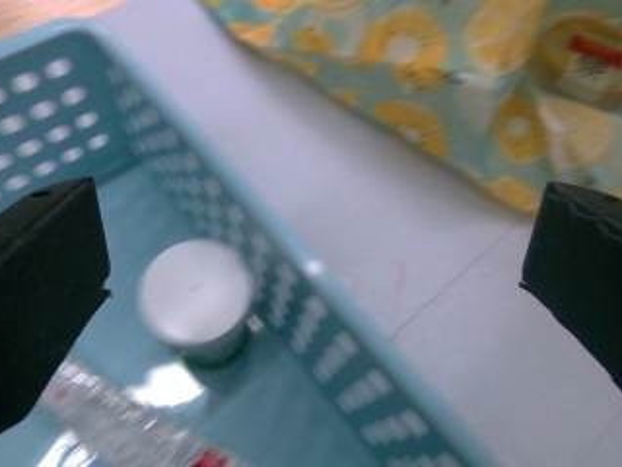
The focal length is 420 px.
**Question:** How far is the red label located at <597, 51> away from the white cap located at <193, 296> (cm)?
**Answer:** about 30.5 centimeters

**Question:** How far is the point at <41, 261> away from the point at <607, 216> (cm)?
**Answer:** about 9.3 centimeters

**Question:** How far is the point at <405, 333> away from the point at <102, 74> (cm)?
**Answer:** about 19.1 centimeters

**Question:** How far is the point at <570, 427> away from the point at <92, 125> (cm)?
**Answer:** about 27.1 centimeters

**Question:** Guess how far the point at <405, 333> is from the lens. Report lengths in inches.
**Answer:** about 8.3 inches

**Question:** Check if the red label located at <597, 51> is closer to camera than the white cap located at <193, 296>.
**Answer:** no

